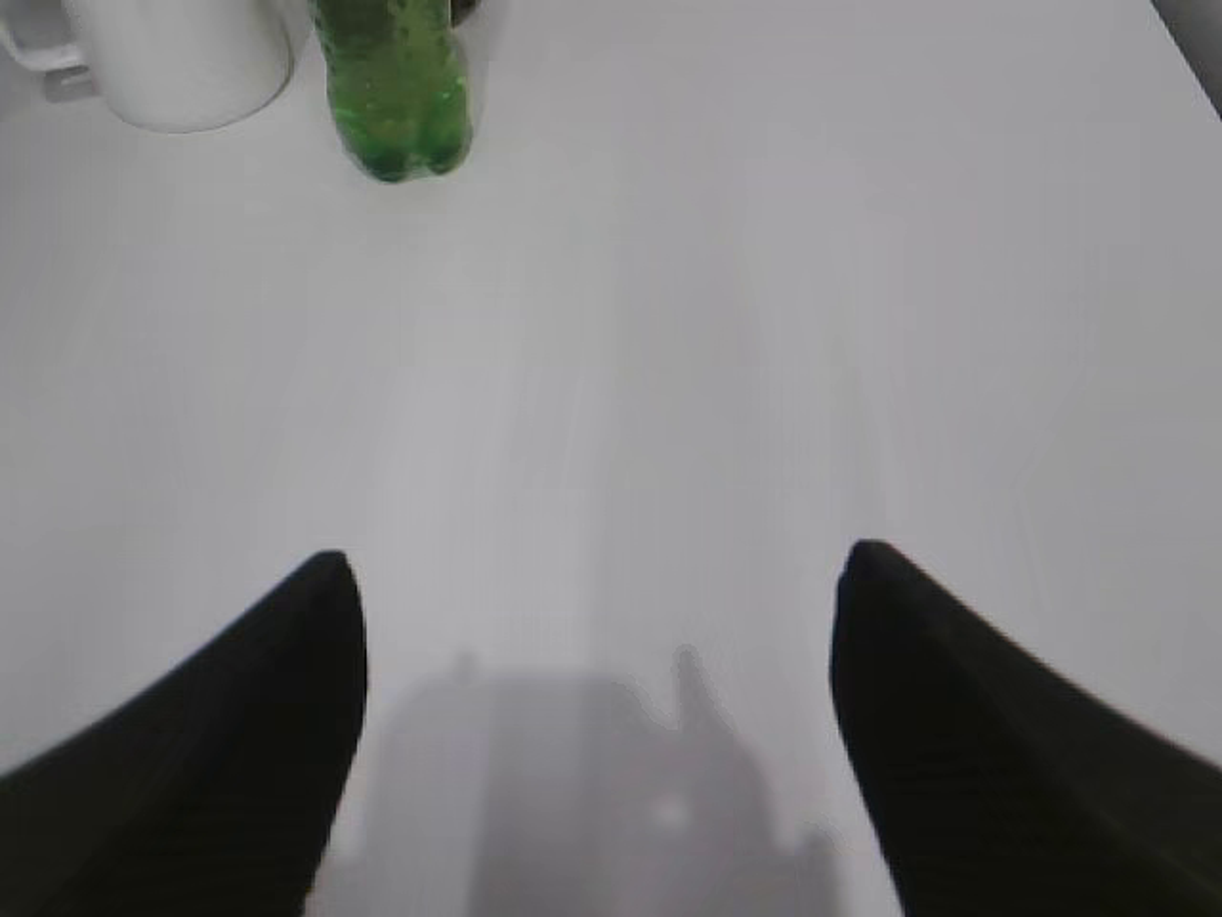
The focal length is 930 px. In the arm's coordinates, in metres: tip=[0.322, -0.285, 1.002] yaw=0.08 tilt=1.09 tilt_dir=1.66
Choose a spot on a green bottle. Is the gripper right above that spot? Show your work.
Green bottle: pixel (396, 67)
Going straight down, the gripper lands at: (610, 899)
Gap right in the picture ≈ -0.078 m
Gap up in the picture ≈ 0.279 m
Picture right, in the arm's axes = (cos(yaw), sin(yaw)) = (cos(0.08), sin(0.08)) = (0.997, 0.080)
Picture up, in the arm's axes = (-sin(yaw), cos(yaw)) = (-0.080, 0.997)
Move = gap right × picture right + gap up × picture up = -0.078 × (0.997, 0.080) + 0.279 × (-0.080, 0.997) = (-0.100, 0.272) m
Goal = tip + move = (0.322, -0.285) + (-0.100, 0.272) = (0.222, -0.013) m
Distance to move = √((-0.100)² + 0.272²) = 0.290 m
Lined up (within 0.02 m)? 0.290 ≥ 0.02, so no
